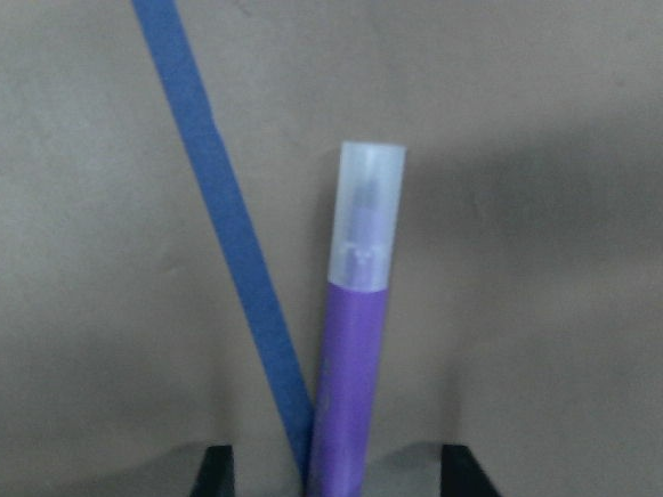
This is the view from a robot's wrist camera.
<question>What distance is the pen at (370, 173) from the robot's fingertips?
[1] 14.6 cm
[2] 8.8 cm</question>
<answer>[2] 8.8 cm</answer>
